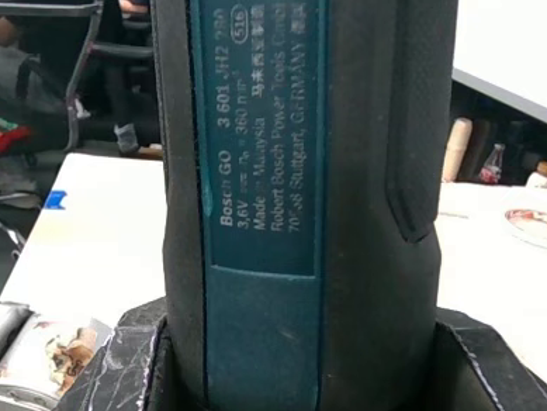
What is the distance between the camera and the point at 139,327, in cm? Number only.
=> 7.7
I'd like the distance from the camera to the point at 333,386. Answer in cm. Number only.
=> 6.6
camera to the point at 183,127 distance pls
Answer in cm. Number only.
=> 6.3
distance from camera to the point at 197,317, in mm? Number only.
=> 67
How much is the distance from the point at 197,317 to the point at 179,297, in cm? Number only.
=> 0.4
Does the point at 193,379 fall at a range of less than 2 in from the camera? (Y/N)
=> N
